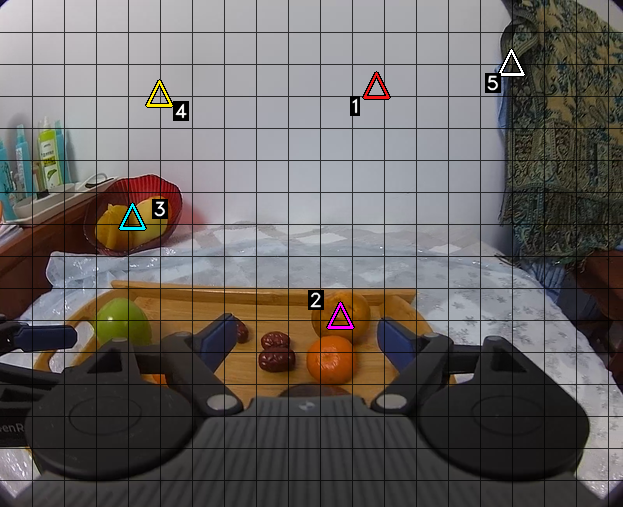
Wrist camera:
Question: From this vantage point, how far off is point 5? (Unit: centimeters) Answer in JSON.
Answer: {"estimate_cm": 38.7}

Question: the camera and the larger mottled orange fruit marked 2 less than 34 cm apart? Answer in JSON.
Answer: {"estimate": true}

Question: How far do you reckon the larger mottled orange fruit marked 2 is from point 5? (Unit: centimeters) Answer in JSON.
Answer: {"estimate_cm": 59.7}

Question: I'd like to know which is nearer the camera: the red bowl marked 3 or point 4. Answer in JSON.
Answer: {"estimate": "red bowl marked 3"}

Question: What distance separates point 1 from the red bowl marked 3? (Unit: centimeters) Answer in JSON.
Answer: {"estimate_cm": 52.0}

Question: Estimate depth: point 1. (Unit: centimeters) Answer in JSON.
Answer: {"estimate_cm": 49.7}

